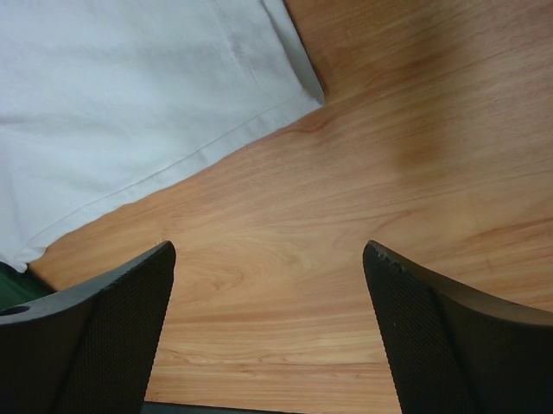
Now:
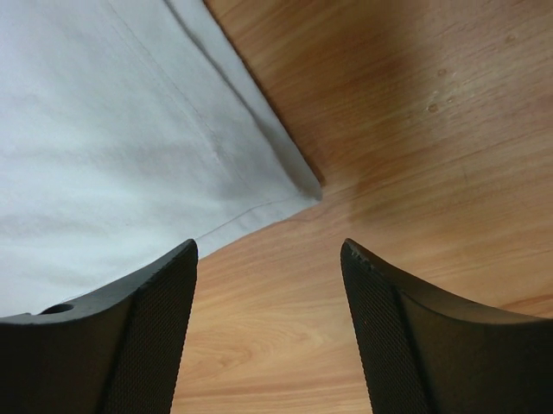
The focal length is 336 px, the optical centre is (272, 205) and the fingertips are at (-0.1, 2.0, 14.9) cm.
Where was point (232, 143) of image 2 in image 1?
[249, 44]
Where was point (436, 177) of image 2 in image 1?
[429, 90]
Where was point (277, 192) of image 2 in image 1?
[286, 97]
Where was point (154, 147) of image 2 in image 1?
[180, 48]
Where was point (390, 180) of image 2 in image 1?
[388, 92]
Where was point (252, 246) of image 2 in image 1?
[256, 156]
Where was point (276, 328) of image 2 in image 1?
[269, 248]
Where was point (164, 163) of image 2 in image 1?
[187, 63]
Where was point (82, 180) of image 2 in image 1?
[112, 80]
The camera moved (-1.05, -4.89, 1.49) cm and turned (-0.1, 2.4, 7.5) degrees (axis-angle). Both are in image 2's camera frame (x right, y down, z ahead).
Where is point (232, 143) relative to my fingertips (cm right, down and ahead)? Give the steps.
In image 1: (249, 44)
Lens distortion: small
Without the rotation = (249, 44) rotated by (0.1, -2.4, -7.5) degrees = (214, 48)
Disparity in y = 48 - 143 = -95 px
Pixels from centre = 48 - 205 = -157 px
Depth = (focal length × move down - pixels from centre × move ahead) / disparity = (336 × (-4.89) - (-157) × 1.49) / (-95) = (-1643.04 - (-233.93)) / (-95) = -1409.11 / (-95) = 14.8 cm
Right of the camera = (x - centre x) × depth / focal length = (232 - 272) × 14.8 / 336 = -1.8 cm
Down from the camera = (y - centre y) × depth / focal length = (143 - 205) × 14.8 / 336 = -2.7 cm
From the fingertips = (right, down, depth) - fingertips = (-1.8, -2.7, 14.8) - (-0.1, 2.0, 14.9) = (-1.7, -4.7, -0.1) cm
Between the fingers? no
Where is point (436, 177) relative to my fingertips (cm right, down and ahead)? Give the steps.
In image 1: (429, 90)
Lens distortion: small
Without the rotation = (429, 90) rotated by (0.1, -2.4, -7.5) degrees = (396, 73)
Disparity in y = 73 - 177 = -104 px
Pixels from centre = 73 - 205 = -132 px
Depth = (focal length × move down - pixels from centre × move ahead) / disparity = (336 × (-4.89) - (-132) × 1.49) / (-104) = (-1643.04 - (-196.68)) / (-104) = -1446.36 / (-104) = 13.9 cm
Right of the camera = (x - centre x) × depth / focal length = (436 - 272) × 13.9 / 336 = 6.8 cm
Down from the camera = (y - centre y) × depth / focal length = (177 - 205) × 13.9 / 336 = -1.2 cm
From the fingertips = (right, down, depth) - fingertips = (6.8, -1.2, 13.9) - (-0.1, 2.0, 14.9) = (6.9, -3.2, -1.0) cm
Between the fingers? no
